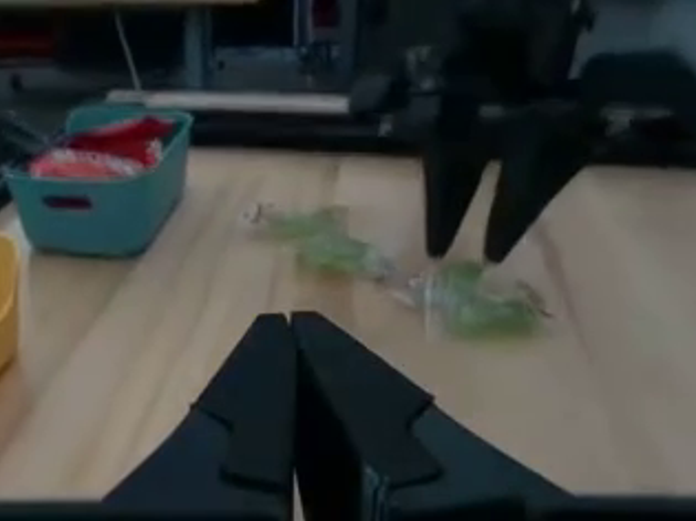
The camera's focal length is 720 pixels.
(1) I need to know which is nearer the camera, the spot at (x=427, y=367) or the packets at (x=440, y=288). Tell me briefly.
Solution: Closer: the spot at (x=427, y=367)
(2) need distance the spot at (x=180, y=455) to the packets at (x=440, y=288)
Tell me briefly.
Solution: About 38 cm.
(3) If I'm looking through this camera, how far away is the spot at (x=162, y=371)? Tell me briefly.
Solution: Approximately 35 cm.
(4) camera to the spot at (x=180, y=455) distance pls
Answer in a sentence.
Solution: It's about 6 cm away.
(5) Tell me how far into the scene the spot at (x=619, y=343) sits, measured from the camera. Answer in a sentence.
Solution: I'd say 40 cm.
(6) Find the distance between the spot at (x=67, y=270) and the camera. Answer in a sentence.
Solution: The spot at (x=67, y=270) sits about 43 cm away.
